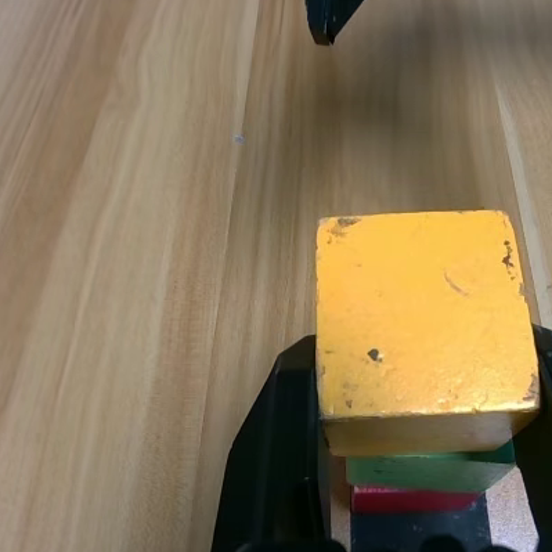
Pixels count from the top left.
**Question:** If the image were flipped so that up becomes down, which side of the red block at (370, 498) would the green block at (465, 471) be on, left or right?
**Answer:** right

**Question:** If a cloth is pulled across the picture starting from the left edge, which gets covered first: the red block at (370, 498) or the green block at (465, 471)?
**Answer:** the red block

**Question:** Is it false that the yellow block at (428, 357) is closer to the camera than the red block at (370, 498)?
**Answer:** no

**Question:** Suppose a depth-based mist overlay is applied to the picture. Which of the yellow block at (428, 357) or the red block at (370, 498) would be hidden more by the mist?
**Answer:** the red block

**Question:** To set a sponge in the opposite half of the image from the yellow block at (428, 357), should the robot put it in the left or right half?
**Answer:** left

